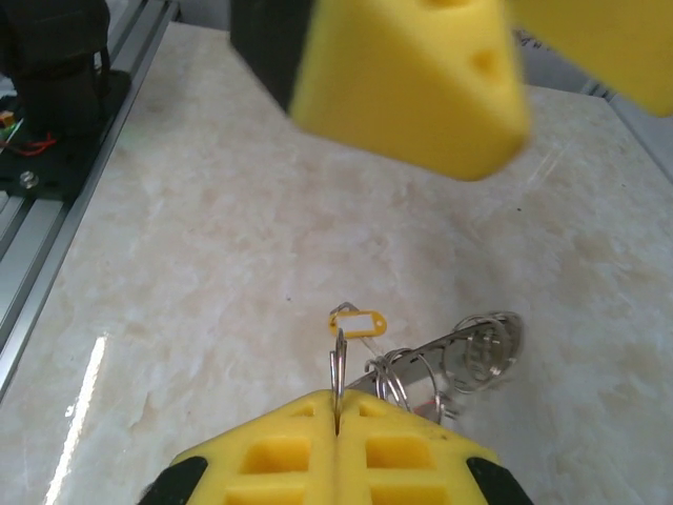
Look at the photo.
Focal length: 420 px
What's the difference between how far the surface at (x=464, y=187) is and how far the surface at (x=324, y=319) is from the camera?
About 14.0cm
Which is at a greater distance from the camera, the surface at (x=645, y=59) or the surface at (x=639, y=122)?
The surface at (x=639, y=122)
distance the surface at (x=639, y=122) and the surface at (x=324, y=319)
About 66.1cm
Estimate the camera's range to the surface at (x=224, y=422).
About 27.1cm
